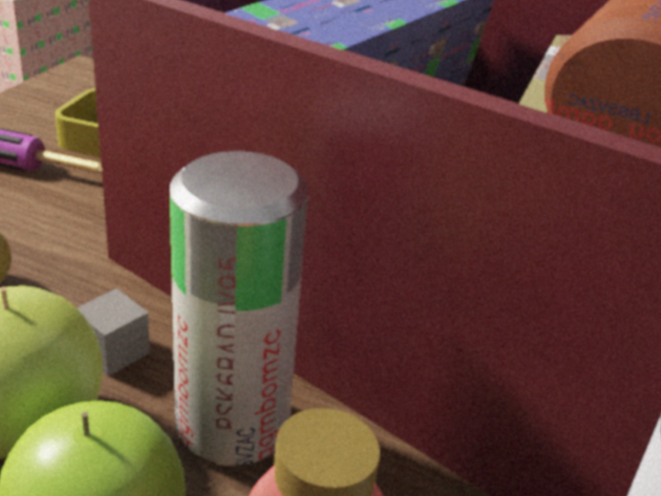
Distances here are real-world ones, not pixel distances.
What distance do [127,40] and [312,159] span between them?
0.12 m

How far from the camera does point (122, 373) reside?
0.40 meters

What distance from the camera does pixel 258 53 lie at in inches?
13.37

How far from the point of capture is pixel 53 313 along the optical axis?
33.3 cm

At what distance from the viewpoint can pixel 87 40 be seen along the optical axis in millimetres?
1662

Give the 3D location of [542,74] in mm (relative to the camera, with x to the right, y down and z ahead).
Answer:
(114, -95, 452)

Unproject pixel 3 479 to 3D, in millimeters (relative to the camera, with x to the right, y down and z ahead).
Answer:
(-118, 84, 281)

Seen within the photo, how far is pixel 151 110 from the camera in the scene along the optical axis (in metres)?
0.40

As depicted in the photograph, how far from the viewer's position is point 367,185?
33.3 cm

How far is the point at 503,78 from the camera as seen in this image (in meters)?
0.55

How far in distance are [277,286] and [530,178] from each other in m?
0.10

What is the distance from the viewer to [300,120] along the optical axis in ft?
1.12

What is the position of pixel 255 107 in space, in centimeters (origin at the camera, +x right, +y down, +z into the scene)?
(-3.4, -6.3, 35.4)

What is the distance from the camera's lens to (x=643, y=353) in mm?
290
